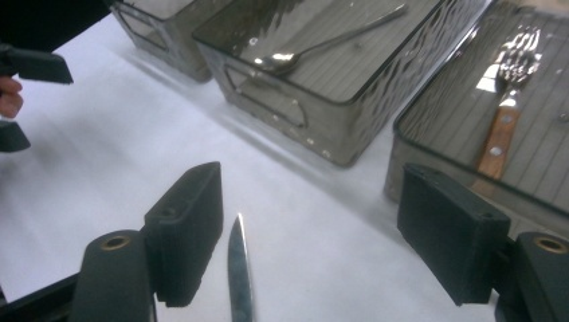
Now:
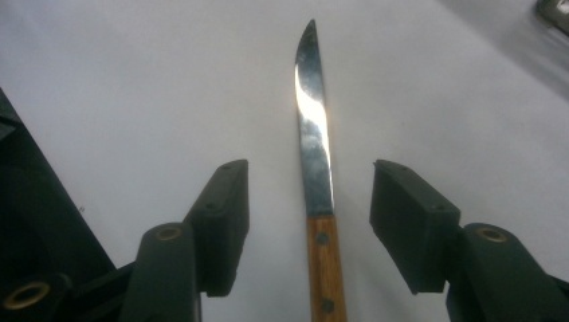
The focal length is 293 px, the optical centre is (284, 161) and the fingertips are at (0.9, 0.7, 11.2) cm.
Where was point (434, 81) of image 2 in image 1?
[326, 252]
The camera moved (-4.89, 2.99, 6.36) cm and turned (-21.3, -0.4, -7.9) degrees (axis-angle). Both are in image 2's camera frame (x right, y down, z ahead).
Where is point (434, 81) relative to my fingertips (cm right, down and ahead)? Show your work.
Same point in image 1: (326, 252)
Lens distortion: small
Without the rotation = (326, 252) rotated by (21.3, 0.4, 7.9) degrees = (321, 145)
Disparity in x = 321 - 434 = -113 px
Pixels from centre = 321 - 284 = 37 px
Depth = (focal length · move right - pixels from centre · move ahead) / disparity = (293 · (-4.89) - 37 · 6.36) / (-113) = (-1432.77 - 235.32) / (-113) = -1668.09 / (-113) = 14.8 cm
Right of the camera = (x - centre x) · depth / focal length = (434 - 284) · 14.8 / 293 = 7.6 cm
Down from the camera = (y - centre y) · depth / focal length = (81 - 161) · 14.8 / 293 = -4.0 cm
Offset = (right, down, depth) - fingertips = (7.6, -4.0, 14.8) - (0.9, 0.7, 11.2) = (6.7, -4.7, 3.6) cm
Would closing now pinch that exact spot? no
